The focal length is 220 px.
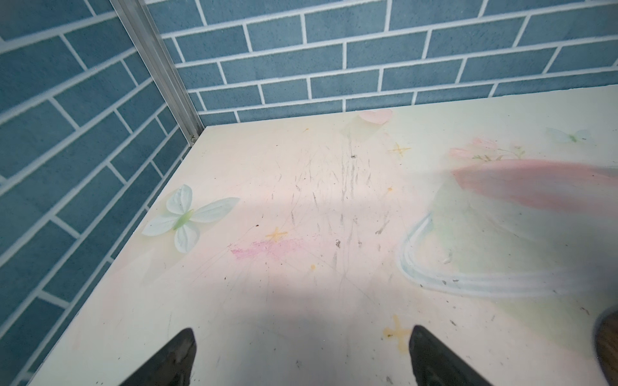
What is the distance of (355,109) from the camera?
42.1 cm

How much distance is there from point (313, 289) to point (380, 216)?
102 millimetres

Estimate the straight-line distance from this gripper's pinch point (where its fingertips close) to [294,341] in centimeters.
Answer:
8.4

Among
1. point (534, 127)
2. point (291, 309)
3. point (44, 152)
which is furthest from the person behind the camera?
point (534, 127)

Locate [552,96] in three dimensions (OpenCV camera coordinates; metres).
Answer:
(0.370, -0.158, 0.320)

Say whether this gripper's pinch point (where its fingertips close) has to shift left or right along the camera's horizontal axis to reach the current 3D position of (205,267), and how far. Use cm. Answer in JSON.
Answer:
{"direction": "left", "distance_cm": 9.7}

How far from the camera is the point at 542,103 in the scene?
0.314 m

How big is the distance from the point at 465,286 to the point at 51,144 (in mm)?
435

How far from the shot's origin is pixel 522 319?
0.504ft

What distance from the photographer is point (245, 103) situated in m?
0.436

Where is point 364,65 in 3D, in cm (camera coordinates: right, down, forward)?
(10.8, -23.1, 36.6)

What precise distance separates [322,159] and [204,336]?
0.775ft

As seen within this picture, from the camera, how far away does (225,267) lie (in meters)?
0.219

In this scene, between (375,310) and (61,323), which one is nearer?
(375,310)

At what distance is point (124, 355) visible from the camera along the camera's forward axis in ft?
0.590

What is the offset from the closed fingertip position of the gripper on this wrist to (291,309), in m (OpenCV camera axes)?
(-0.007, 0.027, 0.088)

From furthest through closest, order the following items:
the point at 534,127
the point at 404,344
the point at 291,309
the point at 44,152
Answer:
the point at 534,127, the point at 44,152, the point at 291,309, the point at 404,344

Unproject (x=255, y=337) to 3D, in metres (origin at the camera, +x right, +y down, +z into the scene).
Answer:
(-0.036, 0.094, 0.173)

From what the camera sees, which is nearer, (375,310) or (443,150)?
(375,310)

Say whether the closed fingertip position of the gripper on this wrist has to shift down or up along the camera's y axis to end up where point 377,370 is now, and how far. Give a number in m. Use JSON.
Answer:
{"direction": "down", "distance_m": 0.050}

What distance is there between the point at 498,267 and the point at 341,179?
169mm

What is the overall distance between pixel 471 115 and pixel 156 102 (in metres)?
0.520

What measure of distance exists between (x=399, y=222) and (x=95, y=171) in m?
0.383

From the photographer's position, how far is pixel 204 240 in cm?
24.6

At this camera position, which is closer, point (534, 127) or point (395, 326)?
point (395, 326)

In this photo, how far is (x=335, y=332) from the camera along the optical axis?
0.166m

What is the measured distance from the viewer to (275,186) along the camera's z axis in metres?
0.287
